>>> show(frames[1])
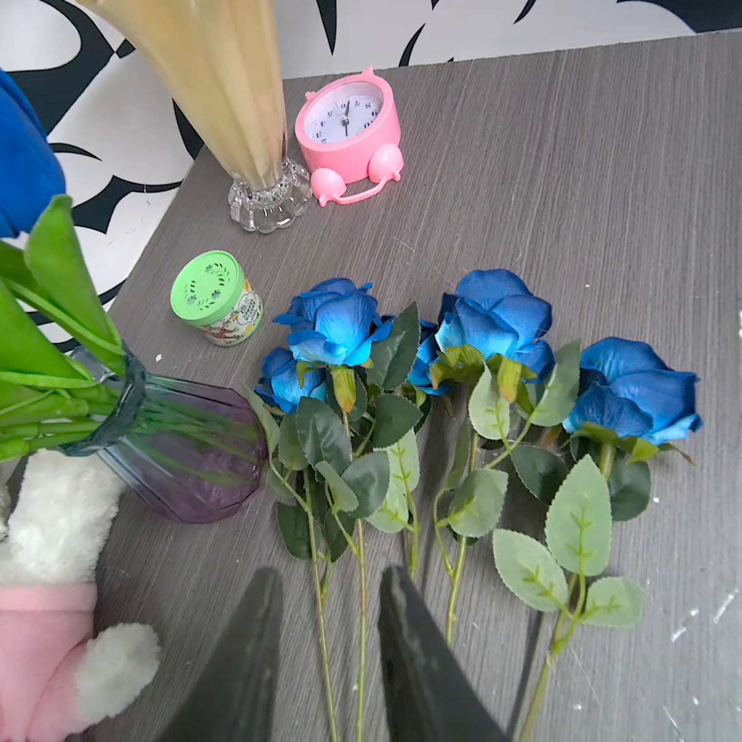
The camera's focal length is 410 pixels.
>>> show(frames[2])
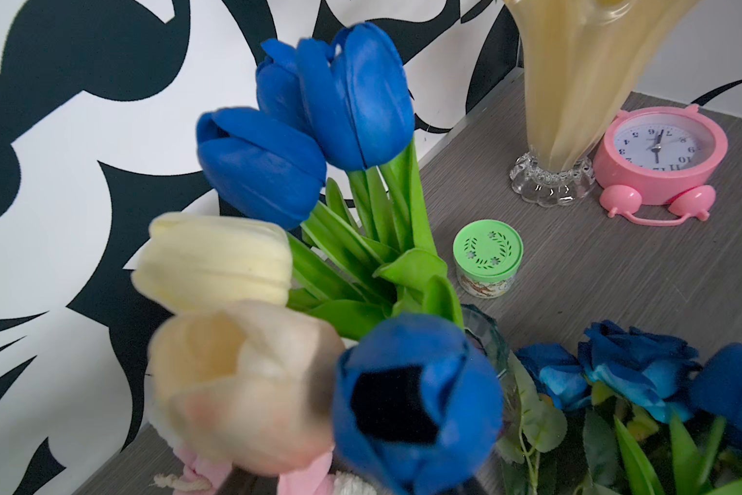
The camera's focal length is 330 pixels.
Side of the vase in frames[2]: right.
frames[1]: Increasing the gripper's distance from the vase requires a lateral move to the right.
